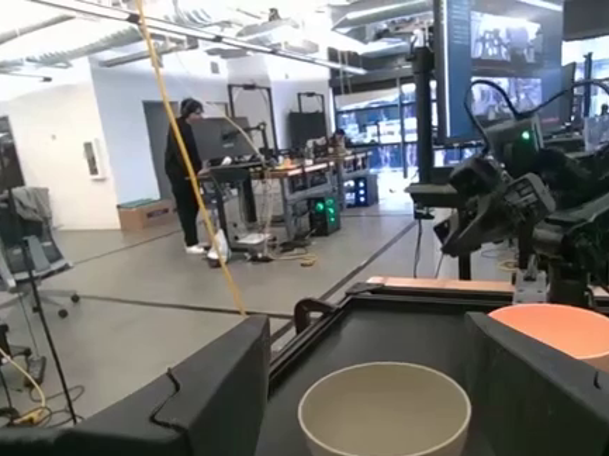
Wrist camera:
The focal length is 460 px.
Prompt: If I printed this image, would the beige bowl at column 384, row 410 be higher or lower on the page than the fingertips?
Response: Lower

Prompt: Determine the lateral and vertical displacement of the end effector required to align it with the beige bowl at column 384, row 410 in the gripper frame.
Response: 4.8 cm to the right, 25.3 cm down

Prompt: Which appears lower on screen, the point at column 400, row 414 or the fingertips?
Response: The point at column 400, row 414

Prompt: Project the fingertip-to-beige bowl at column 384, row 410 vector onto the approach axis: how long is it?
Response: Approx. 29.2 cm

